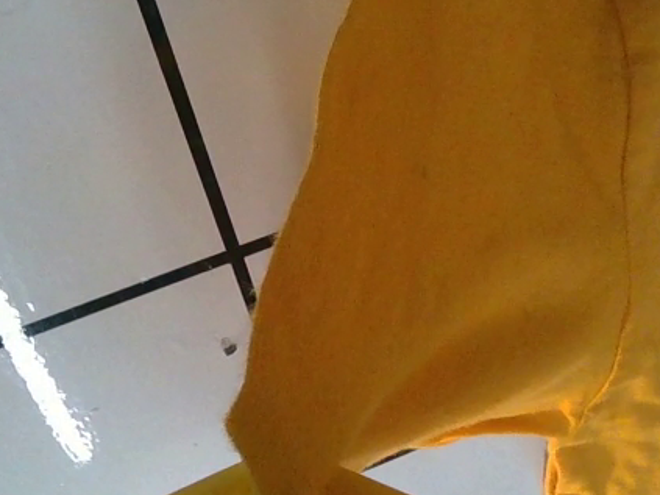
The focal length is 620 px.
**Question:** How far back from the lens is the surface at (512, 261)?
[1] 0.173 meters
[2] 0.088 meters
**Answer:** 1

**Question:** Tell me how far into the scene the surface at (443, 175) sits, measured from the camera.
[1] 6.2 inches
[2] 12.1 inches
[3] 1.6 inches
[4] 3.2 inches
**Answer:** 1

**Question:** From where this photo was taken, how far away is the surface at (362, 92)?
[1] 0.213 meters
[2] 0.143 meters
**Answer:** 2

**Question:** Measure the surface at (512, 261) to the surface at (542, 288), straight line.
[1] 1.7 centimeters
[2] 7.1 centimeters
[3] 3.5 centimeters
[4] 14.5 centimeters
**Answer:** 1

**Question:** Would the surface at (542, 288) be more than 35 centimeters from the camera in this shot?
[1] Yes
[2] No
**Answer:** 2

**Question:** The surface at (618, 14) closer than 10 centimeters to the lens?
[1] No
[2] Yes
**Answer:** 1

